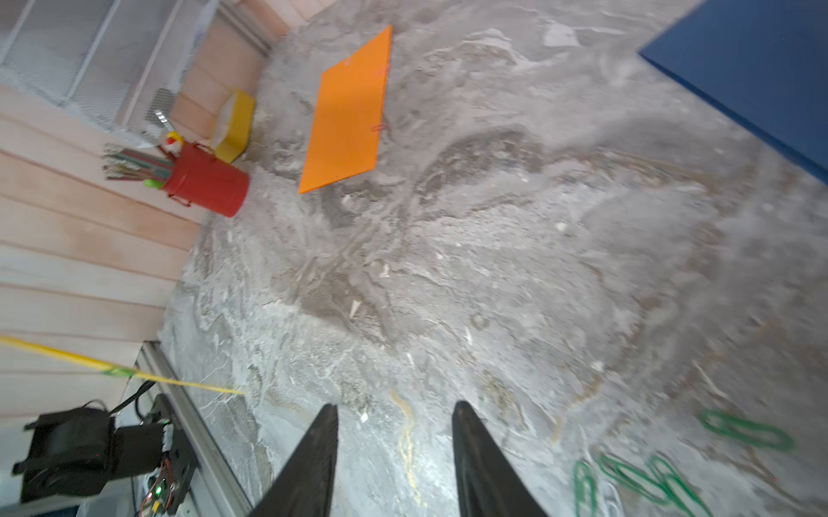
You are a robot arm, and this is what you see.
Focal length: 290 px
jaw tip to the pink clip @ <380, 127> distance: 33.3 cm.
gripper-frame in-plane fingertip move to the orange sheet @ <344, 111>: Left by 8.1 cm, up by 7.4 cm.
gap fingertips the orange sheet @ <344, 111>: 41.7 cm.
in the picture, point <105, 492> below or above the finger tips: Below.
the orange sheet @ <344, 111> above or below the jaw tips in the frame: Above.
